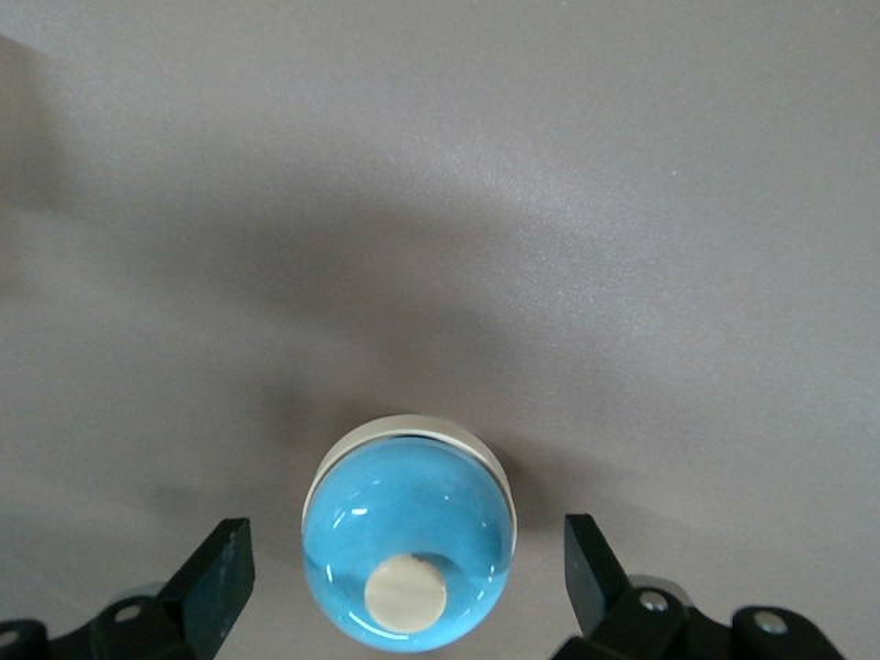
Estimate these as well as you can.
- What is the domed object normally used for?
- It is pressed on top to ring for someone's attention.
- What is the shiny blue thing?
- A call bell
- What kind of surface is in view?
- A plain, smooth grey surface
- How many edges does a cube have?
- A cube has twelve edges.
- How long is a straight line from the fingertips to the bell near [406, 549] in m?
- 0.038 m
